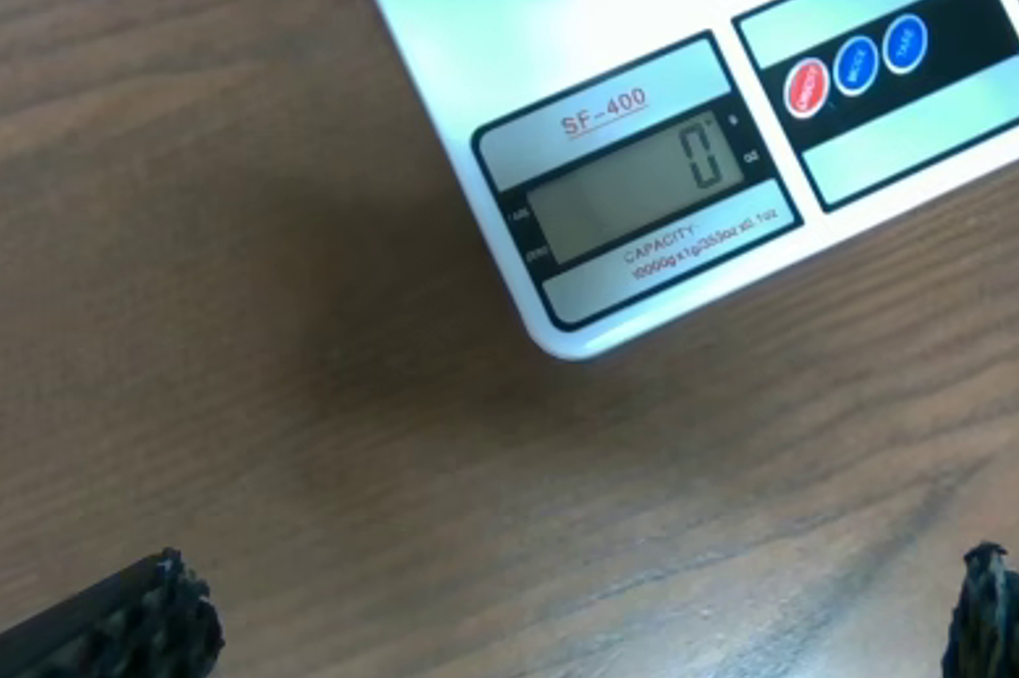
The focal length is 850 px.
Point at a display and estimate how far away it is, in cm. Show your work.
Position in the image: (671, 171)
Endpoints: (542, 228), (728, 144)
Span in pixels = sqrt((728 - 542)**2 + (228 - 144)**2) = 204 px
Actual span ~ 5.1 cm
Depth = focal length * actual span / span in pixels = 850 * 5.1 / 204 = 21.2 cm
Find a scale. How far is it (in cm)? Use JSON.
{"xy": [719, 43], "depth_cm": 21.6}
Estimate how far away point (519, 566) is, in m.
0.211
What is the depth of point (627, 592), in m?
0.210
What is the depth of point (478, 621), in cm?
20.9
